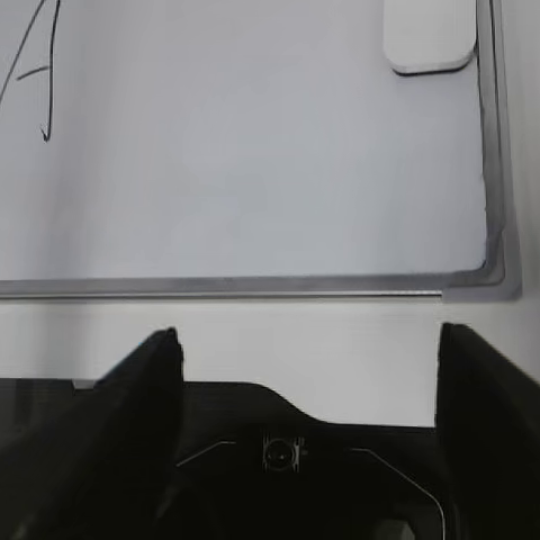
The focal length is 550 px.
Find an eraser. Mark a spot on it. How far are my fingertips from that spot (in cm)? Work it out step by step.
Where the fingertips would meet: at (306, 365), depth ≈ 12.1 cm
Eraser: at (430, 34), depth ≈ 38.2 cm
Forward = object depth − fingertip depth = 38.2 − 12.1 = 26.1 cm
Right of the fingertips ≈ 8.3 cm
Down from the fingertips ≈ -17.4 cm
Distance = √(forward² + right² + down²) = √(26.1² + 8.3² + (-17.4)²) = 32.4 cm
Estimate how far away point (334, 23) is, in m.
0.419
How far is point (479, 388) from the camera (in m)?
0.095
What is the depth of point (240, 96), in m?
0.426
